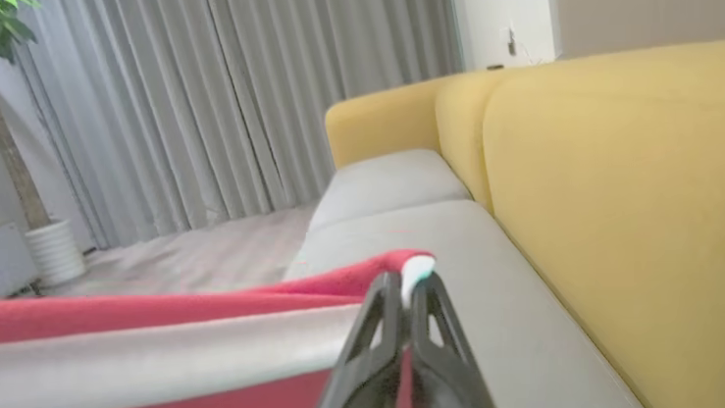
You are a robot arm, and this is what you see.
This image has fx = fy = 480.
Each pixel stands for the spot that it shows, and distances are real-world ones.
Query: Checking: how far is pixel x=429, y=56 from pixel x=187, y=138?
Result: 1.82 meters
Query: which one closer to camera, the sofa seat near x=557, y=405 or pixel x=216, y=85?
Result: the sofa seat near x=557, y=405
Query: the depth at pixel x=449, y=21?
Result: 3.42 meters
